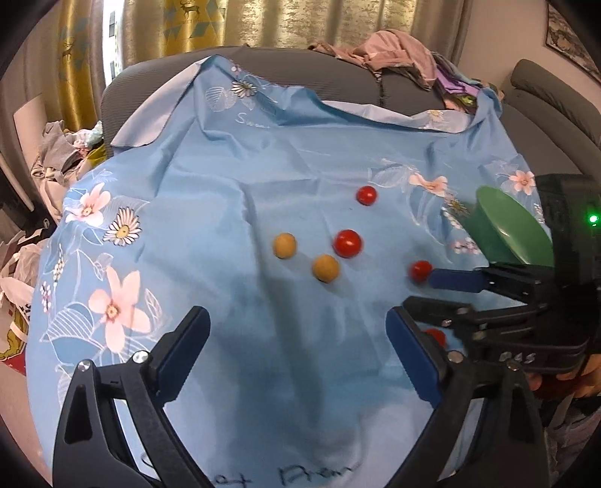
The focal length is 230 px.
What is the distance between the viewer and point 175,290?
0.632 feet

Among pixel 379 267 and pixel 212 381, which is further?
pixel 379 267

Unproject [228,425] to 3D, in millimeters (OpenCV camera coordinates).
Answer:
(-55, 134, 126)

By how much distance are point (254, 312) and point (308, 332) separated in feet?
0.173

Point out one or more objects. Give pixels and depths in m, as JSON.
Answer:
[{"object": "large tomato", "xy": [348, 243], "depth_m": 0.241}, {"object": "tan fruits", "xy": [284, 245], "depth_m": 0.233}, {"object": "blue flowered cloth", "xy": [233, 158], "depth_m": 0.349}, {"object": "grey sofa", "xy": [301, 71], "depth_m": 0.451}]

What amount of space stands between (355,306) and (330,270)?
0.043m

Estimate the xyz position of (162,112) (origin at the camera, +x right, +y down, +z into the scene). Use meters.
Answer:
(-0.309, -0.295, 0.382)

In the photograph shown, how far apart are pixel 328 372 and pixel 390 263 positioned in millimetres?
145

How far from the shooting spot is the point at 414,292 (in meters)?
0.231

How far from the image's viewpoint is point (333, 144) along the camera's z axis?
43.9cm

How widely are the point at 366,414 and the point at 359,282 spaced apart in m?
0.137

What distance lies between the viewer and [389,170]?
13.58 inches

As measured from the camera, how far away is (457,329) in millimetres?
110

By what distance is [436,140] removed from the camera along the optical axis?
20.54 inches

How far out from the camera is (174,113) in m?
0.398

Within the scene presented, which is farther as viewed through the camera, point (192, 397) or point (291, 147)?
point (291, 147)

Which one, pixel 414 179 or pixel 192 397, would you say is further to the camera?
pixel 414 179

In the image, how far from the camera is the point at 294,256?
0.812 feet
